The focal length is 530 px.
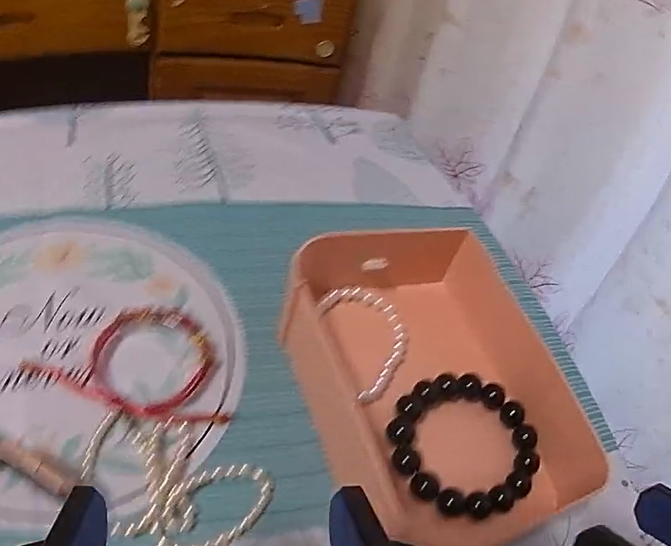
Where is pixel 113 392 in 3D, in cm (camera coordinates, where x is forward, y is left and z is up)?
(23.7, 10.9, -5.8)

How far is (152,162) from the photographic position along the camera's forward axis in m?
0.382

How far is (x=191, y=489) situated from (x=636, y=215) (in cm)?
42.4

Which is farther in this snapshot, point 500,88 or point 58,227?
point 500,88

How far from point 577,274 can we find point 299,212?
1.121 feet

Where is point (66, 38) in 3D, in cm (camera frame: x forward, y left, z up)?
(73.7, 42.2, 41.5)

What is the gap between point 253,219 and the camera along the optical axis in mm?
361

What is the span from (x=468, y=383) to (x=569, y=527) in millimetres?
104

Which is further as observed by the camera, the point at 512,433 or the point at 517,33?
the point at 517,33

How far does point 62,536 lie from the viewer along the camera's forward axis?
0.080 metres

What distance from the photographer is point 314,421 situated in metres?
0.257

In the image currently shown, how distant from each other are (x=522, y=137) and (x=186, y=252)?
0.408 m

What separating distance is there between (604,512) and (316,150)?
0.356 meters

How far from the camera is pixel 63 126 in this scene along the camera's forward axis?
1.307 ft

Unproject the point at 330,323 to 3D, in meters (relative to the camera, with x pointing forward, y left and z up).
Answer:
(0.304, 0.003, -0.029)

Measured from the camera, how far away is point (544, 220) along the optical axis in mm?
562

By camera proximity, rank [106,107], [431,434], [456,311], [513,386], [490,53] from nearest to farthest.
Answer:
[431,434]
[513,386]
[456,311]
[106,107]
[490,53]

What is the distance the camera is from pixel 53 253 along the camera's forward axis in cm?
29.1

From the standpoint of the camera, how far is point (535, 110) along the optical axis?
20.69 inches

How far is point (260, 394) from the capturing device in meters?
0.260

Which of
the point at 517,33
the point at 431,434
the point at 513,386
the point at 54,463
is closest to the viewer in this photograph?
the point at 54,463

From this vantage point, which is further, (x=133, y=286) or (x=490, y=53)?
(x=490, y=53)

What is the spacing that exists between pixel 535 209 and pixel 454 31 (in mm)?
253
